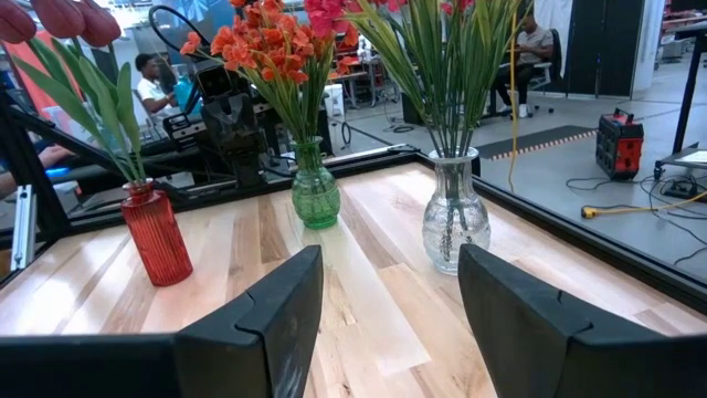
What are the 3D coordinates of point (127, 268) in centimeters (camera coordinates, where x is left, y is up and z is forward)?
(33.7, -9.8, 51.2)

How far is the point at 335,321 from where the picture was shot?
35.1 centimetres

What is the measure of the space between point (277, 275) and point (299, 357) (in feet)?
0.061

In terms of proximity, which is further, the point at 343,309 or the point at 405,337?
the point at 343,309

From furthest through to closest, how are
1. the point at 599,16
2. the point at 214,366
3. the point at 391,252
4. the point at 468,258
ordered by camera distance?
the point at 599,16 > the point at 391,252 > the point at 468,258 > the point at 214,366

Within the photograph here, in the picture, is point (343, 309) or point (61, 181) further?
point (61, 181)

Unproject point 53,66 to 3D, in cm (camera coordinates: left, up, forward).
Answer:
(29.0, 12.6, 33.3)

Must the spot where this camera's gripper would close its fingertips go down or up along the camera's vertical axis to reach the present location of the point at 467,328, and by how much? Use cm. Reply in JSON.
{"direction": "down", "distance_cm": 9.7}

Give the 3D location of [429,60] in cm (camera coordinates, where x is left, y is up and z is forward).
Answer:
(-6.3, 12.6, 32.0)

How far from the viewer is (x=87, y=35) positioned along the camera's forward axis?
1.106ft

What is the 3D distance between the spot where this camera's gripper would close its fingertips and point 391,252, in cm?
35.1

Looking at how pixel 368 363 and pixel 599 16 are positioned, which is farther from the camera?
pixel 599 16

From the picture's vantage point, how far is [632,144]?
256.9 cm

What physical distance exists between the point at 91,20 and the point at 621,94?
589.4 centimetres

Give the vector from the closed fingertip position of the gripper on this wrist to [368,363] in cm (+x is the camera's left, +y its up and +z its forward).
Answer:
(0.3, -11.8, 18.9)

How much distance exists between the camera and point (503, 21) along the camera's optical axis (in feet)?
0.911

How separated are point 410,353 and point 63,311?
16.75 inches

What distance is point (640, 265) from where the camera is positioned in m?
0.347

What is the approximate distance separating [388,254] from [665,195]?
2800 mm

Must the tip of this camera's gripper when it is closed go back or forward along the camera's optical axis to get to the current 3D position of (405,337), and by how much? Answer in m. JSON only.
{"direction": "forward", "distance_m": 0.210}

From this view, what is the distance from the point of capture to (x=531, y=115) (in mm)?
5036

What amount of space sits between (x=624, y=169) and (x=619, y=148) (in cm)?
17.7

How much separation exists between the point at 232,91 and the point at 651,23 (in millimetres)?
5794

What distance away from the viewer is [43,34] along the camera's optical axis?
320 millimetres

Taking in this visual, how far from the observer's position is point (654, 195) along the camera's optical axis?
240.1cm

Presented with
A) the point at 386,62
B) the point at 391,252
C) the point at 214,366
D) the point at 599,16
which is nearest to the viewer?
the point at 214,366

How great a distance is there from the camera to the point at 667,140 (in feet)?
10.488
